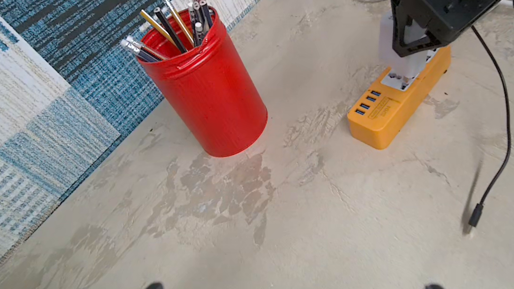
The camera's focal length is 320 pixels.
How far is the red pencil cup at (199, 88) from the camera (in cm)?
37.5
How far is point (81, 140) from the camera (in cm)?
51.6
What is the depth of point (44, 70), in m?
0.463
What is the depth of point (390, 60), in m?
0.350
